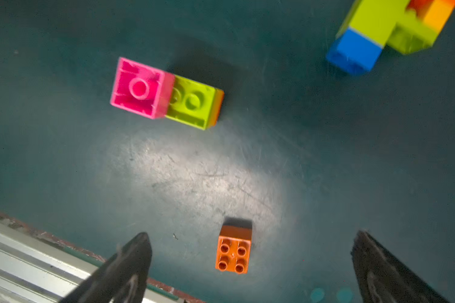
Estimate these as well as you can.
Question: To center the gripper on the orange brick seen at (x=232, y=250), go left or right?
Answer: left

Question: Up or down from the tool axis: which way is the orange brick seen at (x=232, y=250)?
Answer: Down.

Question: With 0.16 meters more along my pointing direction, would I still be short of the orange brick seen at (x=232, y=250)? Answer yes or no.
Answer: No.

